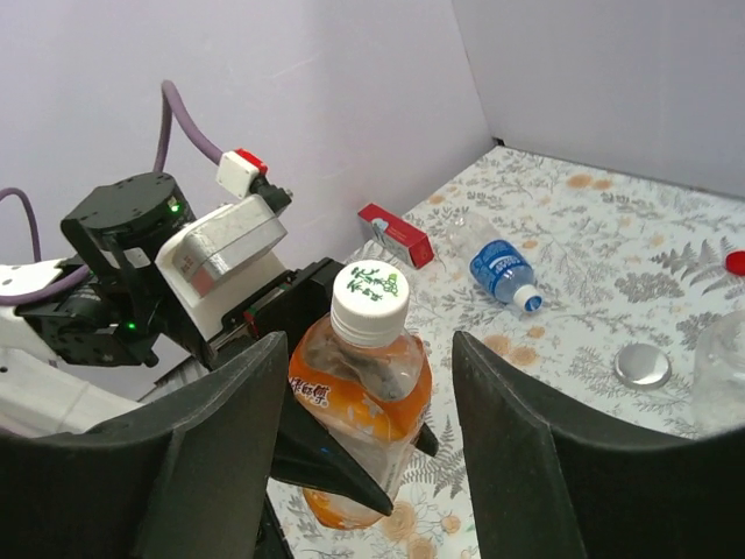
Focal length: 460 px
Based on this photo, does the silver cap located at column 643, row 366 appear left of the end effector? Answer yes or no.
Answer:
no
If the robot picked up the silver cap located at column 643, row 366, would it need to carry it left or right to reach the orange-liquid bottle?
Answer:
left
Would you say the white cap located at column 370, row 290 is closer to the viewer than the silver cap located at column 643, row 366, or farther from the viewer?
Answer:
closer
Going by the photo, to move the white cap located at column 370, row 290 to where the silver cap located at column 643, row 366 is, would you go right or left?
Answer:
right
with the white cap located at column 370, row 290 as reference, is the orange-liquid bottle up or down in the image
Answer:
down
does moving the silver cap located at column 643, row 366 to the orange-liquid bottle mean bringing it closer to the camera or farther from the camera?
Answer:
closer
